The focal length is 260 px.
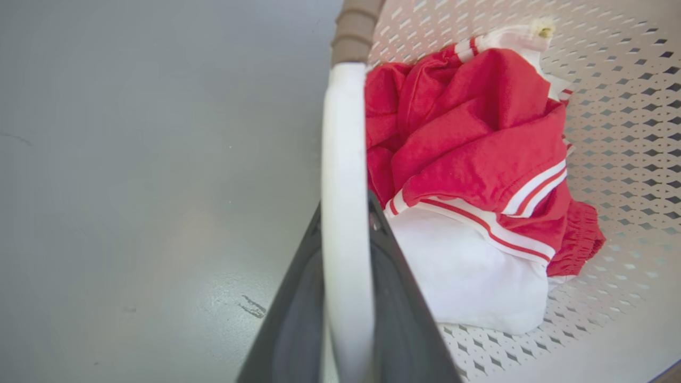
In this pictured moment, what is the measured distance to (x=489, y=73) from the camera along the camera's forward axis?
0.516ft

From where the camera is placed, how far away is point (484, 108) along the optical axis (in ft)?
0.526

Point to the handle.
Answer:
(343, 132)

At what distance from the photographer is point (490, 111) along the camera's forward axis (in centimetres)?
15.9

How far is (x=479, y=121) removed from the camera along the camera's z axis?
0.155 m

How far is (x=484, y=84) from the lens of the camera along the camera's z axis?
0.526 feet

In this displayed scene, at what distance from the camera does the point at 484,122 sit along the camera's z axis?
0.518ft

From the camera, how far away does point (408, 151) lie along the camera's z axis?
159 mm
